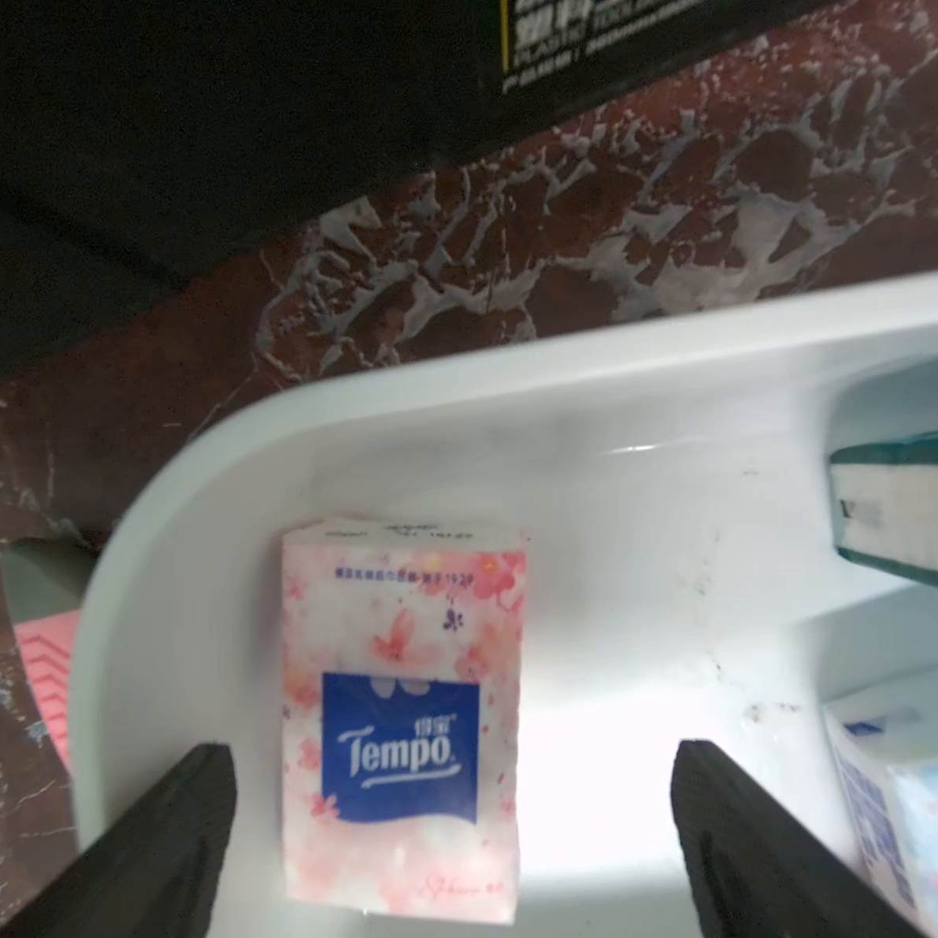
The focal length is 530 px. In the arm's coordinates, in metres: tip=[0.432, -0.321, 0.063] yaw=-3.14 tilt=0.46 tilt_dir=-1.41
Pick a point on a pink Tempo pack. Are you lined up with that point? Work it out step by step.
Pink Tempo pack: at (402, 729)
Spot straight below the gripper: (455, 733)
Error right in the picture ≈ -0.011 m
Error up in the picture ≈ 0.000 m
Picture right, in the arm's axes = (cos(yaw), sin(yaw)) = (cos(-3.14), sin(-3.14)) = (-1.000, -0.002)
Picture up, in the arm's axes = (-sin(yaw), cos(yaw)) = (0.002, -1.000)
Move = error right × picture right + error up × picture up = -0.011 × (-1.000, -0.002) + 0.000 × (0.002, -1.000) = (0.011, 0.000) m
Goal = tip + move = (0.432, -0.321) + (0.011, 0.000) = (0.443, -0.321) m
Distance to move = √(0.011² + 0.000²) = 0.011 m
Lined up (within 0.02 m)? 0.011 < 0.02, so yes
